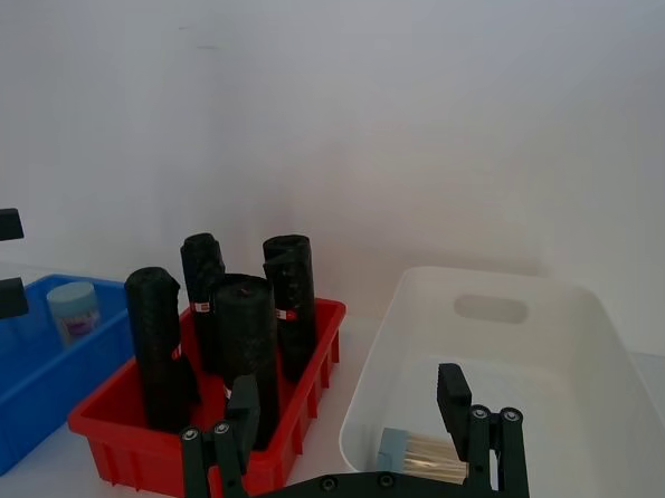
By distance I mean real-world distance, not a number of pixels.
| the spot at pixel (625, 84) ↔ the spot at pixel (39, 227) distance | 849 millimeters |
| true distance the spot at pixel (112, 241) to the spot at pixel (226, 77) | 336 millimeters |
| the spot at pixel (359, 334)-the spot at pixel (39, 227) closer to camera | The spot at pixel (359, 334) |
